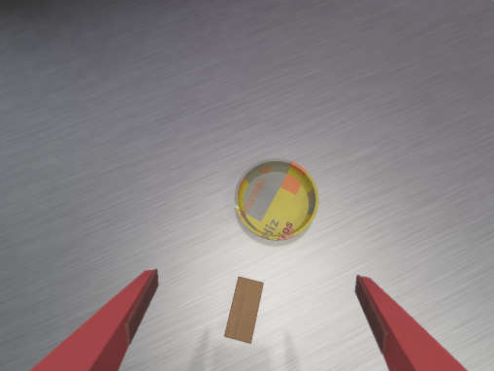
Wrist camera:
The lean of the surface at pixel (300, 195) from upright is 90 deg.
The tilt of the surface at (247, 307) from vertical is 90 deg.
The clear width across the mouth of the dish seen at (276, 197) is 3 inches.
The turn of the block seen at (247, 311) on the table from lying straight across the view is 76 deg.
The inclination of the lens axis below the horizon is 72 deg.
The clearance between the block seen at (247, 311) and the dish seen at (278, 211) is 2 inches.
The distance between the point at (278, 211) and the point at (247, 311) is 4 inches.
